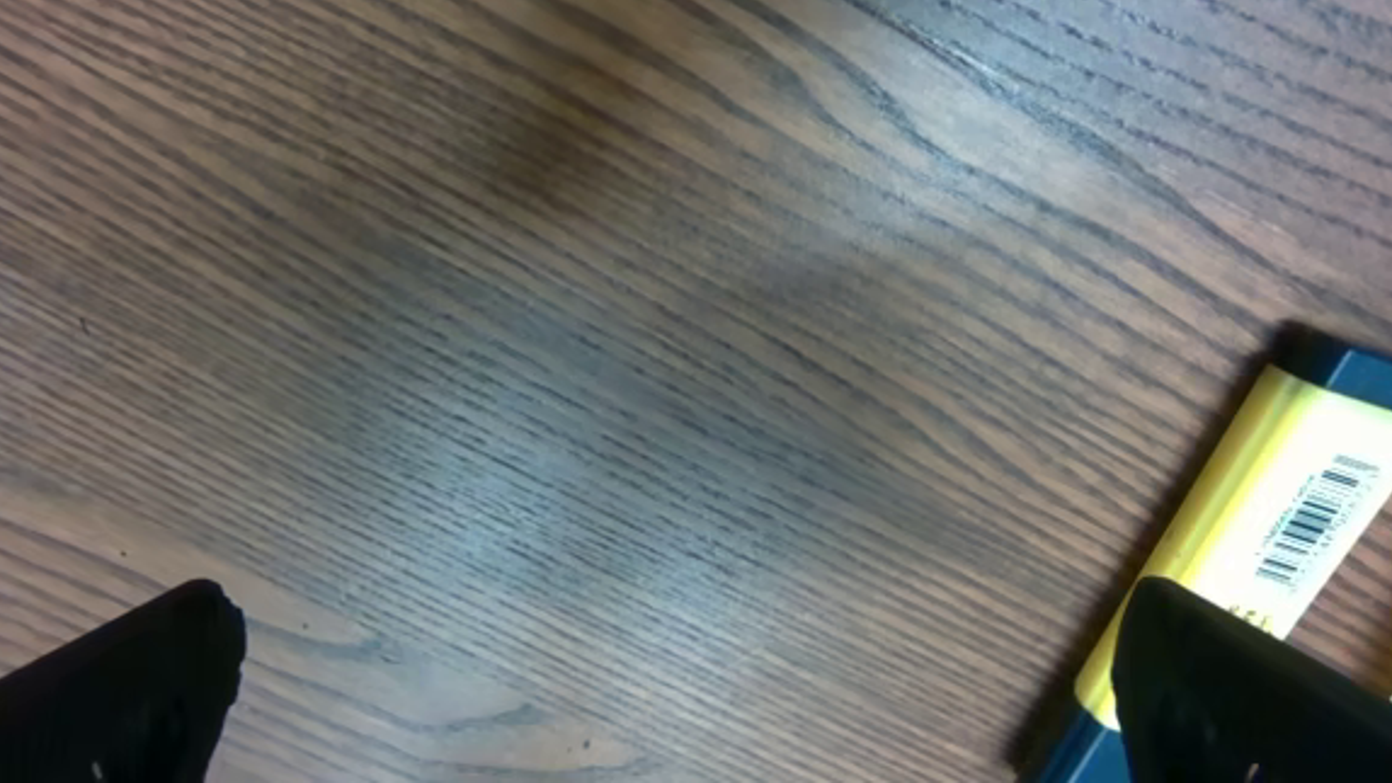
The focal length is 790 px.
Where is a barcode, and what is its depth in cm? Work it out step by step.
Location: (1327, 495)
Edge pixels: (1273, 580), (1353, 459)
Apparent size = √((1353 − 1273)² + (580 − 459)²) = 145 px
Real size ≈ 2.5 cm
Depth = focal length × real size / apparent size = 790 × 2.5 / 145 = 13.6 cm
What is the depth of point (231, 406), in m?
0.164
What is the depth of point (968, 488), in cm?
15.5
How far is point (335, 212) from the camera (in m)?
0.147
